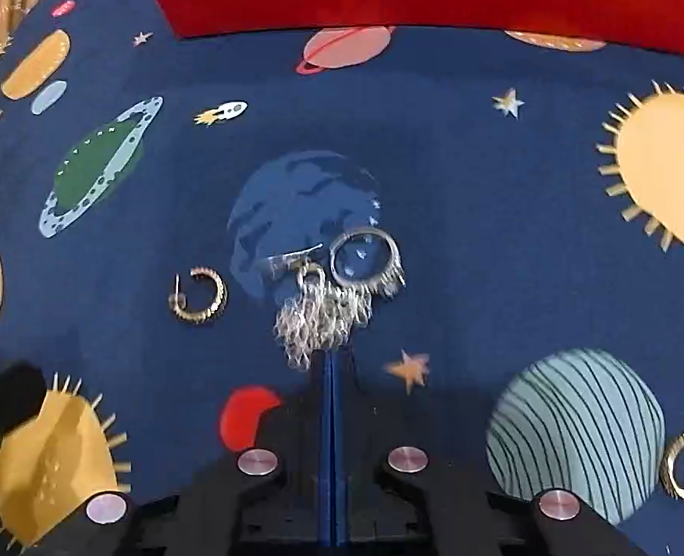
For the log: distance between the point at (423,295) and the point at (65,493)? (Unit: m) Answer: 0.129 m.
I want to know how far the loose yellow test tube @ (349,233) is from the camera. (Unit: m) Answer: I don't see any loose yellow test tube in this image.
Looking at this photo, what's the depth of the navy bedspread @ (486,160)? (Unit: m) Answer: 0.143 m.
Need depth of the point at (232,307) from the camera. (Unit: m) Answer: 0.141 m.
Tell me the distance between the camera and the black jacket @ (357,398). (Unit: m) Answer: I can't answer that: there isn't a black jacket in the photo.
